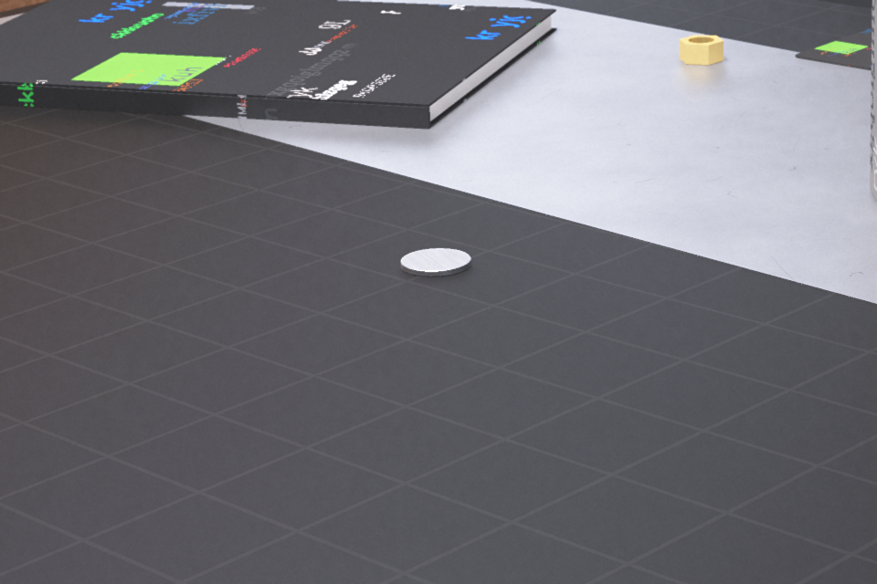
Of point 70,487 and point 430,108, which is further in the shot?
point 430,108

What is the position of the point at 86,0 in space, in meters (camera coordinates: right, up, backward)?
(-0.160, 0.132, -1.154)

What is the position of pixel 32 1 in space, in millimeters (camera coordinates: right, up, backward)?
(-220, 158, -1379)

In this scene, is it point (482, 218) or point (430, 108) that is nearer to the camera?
point (482, 218)

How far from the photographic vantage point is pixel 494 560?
603 mm

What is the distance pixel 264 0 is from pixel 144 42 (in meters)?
0.08

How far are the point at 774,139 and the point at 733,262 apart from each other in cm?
14.0

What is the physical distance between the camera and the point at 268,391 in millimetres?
712

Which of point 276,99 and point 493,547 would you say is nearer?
point 493,547

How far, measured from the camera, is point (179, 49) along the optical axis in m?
1.06

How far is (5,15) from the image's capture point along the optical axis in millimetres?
1177

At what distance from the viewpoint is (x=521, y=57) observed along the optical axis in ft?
3.47

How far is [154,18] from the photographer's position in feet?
3.65

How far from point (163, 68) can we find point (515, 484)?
42.9 cm

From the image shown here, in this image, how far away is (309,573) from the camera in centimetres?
60.0

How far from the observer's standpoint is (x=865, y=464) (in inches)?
25.47

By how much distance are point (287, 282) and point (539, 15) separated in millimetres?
324

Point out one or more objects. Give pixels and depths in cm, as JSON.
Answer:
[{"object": "coin", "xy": [436, 262], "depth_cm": 80.6}]
